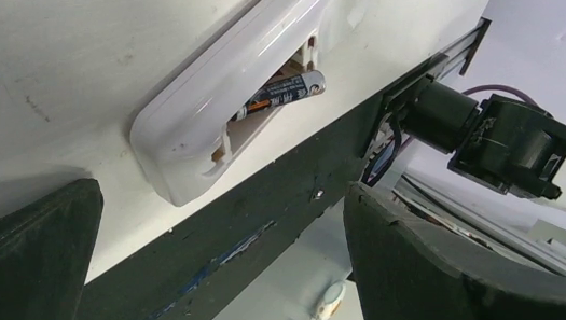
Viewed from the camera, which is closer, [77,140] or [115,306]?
[77,140]

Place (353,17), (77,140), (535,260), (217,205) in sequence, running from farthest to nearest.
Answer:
(535,260) > (217,205) > (353,17) > (77,140)

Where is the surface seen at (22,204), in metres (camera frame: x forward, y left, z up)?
(0.126, 0.074, -0.013)

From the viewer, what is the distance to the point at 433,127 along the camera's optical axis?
0.478 metres

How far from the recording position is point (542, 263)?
0.772 m

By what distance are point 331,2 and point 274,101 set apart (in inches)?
1.75

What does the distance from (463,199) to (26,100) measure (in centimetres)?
82.0

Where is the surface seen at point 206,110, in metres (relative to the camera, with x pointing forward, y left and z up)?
(0.147, 0.025, 0.016)

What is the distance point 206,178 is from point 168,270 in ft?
0.298

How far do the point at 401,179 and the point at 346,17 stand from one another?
69.5 cm

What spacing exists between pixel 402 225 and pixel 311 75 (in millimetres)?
94

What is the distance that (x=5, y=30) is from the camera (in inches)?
3.72

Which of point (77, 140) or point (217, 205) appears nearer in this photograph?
point (77, 140)

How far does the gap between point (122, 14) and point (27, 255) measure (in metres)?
0.066

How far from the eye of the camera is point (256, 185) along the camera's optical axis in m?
0.275

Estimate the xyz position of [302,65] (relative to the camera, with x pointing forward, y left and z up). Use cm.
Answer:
(18.2, -0.7, 3.7)

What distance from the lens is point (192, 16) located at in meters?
0.146

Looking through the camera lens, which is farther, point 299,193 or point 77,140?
point 299,193

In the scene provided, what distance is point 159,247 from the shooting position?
0.693 ft

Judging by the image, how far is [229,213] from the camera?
263 mm

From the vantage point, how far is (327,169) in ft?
1.278

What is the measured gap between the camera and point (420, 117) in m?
0.482

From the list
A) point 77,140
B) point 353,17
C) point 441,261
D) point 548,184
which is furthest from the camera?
point 548,184
